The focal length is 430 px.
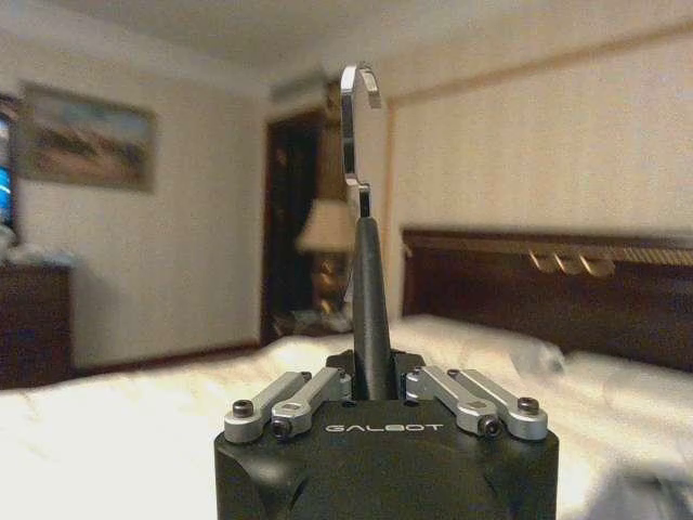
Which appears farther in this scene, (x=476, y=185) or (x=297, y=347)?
(x=476, y=185)

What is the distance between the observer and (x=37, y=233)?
287.1 centimetres

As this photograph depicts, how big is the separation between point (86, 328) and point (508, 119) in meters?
3.149

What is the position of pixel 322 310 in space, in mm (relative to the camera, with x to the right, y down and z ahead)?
(-180, 306, 2913)

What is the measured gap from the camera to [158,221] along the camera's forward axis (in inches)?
133.72

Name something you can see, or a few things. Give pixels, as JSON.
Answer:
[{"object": "black hanger", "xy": [370, 314]}]

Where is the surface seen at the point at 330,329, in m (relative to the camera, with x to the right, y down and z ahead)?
(-0.103, 0.372, 2.471)

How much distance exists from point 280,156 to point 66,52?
1.731m

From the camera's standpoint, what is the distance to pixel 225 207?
3767 mm

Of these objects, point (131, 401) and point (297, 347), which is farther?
point (297, 347)

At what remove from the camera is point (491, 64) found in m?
2.244

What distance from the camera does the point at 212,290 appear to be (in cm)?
375.9

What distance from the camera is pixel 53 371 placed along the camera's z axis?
8.427 ft

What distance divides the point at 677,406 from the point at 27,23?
3956mm

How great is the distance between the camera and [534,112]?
81.55 inches

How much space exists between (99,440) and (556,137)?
213.2cm

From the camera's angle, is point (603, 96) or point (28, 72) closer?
point (603, 96)

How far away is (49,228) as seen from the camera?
291.0 cm
